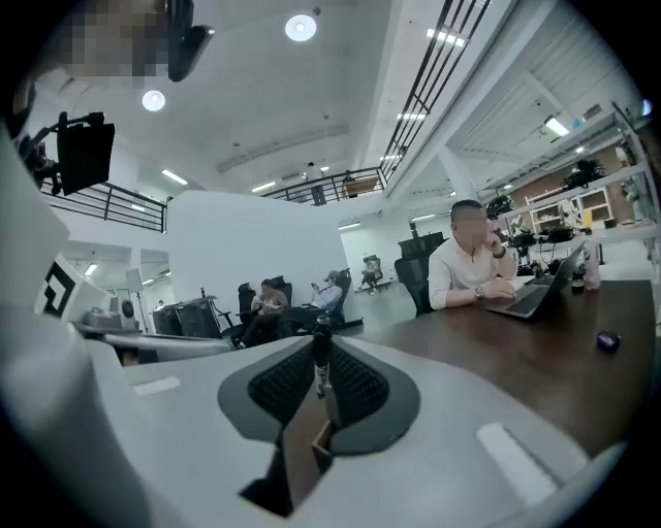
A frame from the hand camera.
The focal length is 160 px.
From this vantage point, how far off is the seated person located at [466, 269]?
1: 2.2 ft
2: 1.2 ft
1
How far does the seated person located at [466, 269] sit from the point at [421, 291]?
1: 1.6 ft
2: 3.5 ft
1
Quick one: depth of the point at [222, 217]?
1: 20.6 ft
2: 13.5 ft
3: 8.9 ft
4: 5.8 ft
3
